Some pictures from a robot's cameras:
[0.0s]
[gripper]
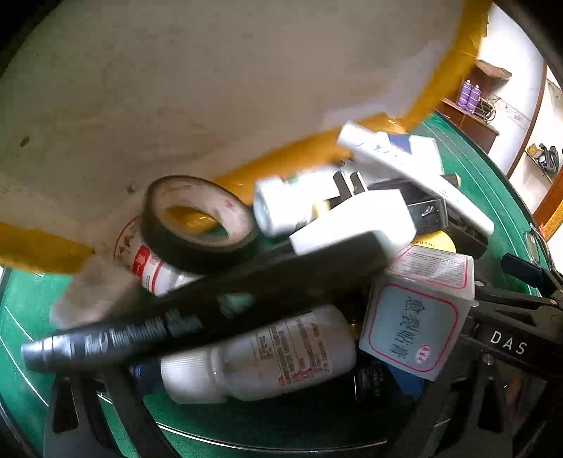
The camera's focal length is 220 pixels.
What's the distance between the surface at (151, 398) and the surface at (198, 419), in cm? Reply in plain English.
I get 2.9 cm.

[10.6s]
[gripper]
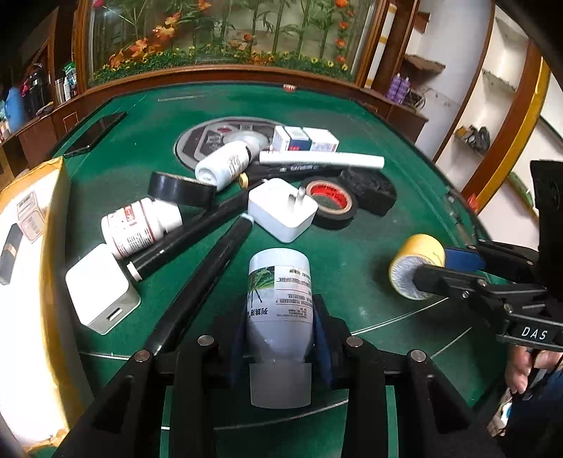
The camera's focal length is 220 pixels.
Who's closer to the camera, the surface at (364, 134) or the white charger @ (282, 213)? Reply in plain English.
Looks like the white charger @ (282, 213).

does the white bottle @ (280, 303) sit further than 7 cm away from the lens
yes

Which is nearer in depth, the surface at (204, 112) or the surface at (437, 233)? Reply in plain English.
The surface at (437, 233) is closer.

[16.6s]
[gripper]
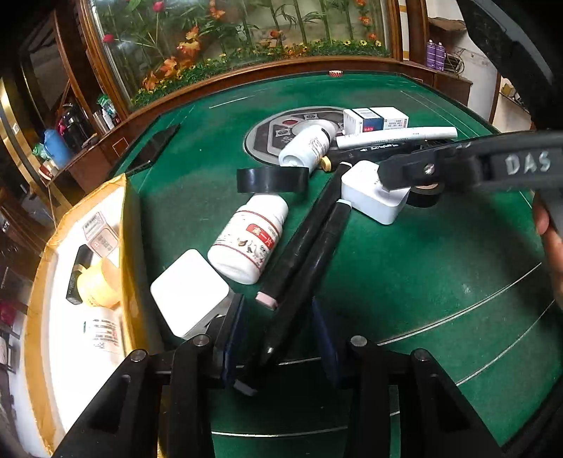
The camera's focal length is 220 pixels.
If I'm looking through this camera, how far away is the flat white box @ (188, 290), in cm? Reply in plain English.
I'd say 12.4 cm.

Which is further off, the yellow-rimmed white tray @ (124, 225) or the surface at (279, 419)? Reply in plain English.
I think the yellow-rimmed white tray @ (124, 225).

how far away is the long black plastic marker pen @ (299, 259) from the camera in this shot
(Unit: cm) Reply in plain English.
13.7 cm or so.

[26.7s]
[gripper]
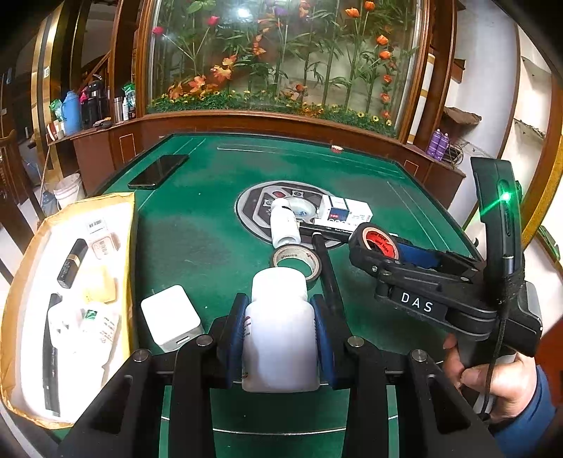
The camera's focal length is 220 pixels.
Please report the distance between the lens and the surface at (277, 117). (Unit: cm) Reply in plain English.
Looks like 112.3 cm.

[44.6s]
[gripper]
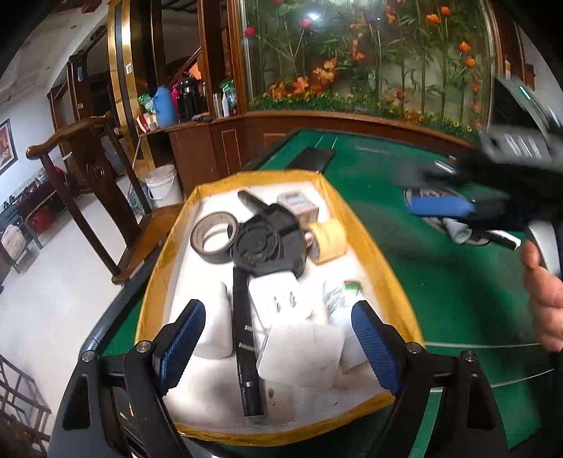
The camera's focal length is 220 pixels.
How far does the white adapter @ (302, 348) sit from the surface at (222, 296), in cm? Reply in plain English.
7.8 cm or so.

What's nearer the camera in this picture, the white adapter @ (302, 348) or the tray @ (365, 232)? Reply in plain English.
The white adapter is nearer the lens.

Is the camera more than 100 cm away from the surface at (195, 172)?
yes

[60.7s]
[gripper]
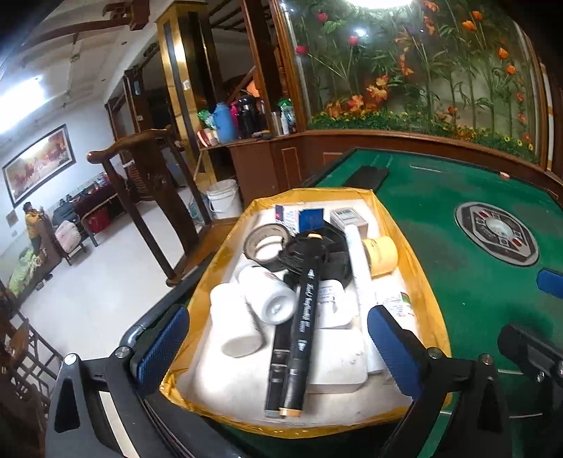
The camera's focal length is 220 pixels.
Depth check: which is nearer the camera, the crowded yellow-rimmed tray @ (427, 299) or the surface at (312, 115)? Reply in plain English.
The crowded yellow-rimmed tray @ (427, 299) is the nearer one.

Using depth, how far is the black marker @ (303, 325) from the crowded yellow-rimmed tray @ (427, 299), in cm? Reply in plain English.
Best guess: 9.7 cm.

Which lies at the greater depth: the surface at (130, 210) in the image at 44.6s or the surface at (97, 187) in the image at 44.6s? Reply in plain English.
The surface at (130, 210) in the image at 44.6s.

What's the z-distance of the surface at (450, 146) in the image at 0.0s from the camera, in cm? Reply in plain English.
27.4 cm, roughly.

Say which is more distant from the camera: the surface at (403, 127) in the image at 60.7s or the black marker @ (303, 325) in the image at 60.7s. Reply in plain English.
My answer is the surface at (403, 127) in the image at 60.7s.

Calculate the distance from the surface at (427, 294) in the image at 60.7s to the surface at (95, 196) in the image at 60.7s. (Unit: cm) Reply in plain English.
My estimate is 402.2 cm.

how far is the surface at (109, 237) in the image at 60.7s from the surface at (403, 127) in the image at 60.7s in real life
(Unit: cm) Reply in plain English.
I'd say 377.3 cm.

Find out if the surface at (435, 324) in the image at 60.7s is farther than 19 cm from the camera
no

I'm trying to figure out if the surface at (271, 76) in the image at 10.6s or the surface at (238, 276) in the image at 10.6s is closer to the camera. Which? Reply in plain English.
That's the surface at (238, 276) in the image at 10.6s.

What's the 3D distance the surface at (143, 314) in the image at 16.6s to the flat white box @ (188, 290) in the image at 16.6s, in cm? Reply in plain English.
Somewhere around 3.7 cm.

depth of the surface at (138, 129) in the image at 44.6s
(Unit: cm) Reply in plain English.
The depth is 145.9 cm.

